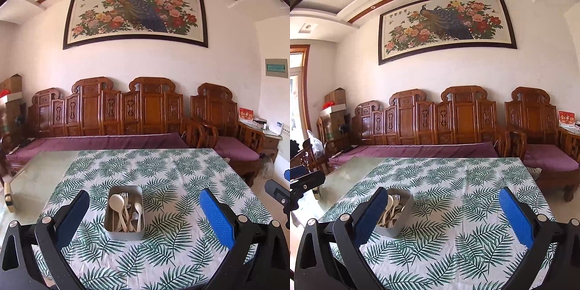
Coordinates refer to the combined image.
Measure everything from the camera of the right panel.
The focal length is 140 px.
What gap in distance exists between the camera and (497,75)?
1.30m

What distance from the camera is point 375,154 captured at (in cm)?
146.0

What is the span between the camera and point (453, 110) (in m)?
1.50

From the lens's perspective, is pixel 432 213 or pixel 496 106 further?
pixel 496 106

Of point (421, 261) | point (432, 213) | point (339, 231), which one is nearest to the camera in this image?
point (339, 231)

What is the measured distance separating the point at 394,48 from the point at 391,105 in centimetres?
83.0

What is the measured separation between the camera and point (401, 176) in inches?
29.60

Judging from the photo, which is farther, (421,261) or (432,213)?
(432,213)

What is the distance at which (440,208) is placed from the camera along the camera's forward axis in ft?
1.59

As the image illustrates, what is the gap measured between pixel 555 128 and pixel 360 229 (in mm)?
1824

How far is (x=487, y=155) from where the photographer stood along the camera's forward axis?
113.6cm

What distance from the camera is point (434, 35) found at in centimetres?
130.4

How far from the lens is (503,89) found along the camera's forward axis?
1.33m

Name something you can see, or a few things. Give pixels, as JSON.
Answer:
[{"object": "tin", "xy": [397, 214]}]

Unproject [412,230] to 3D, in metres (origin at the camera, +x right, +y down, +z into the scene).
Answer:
(-0.078, 0.284, 0.390)

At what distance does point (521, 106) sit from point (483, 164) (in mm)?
997

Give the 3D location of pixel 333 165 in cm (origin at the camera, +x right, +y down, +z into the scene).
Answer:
(-136.5, 25.6, 145.4)

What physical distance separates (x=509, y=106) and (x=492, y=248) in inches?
56.04
